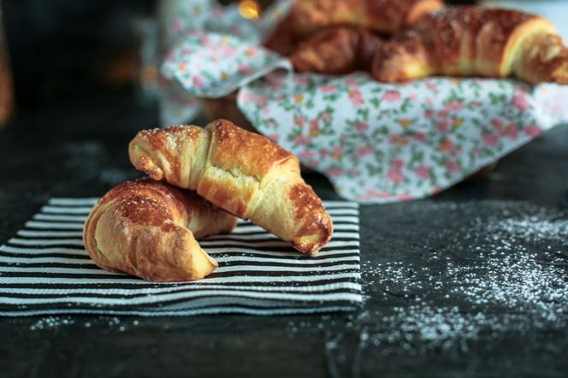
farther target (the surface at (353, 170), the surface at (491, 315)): surface at (353, 170)
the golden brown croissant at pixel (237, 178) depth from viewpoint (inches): 23.9
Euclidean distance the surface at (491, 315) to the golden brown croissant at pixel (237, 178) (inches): 6.5
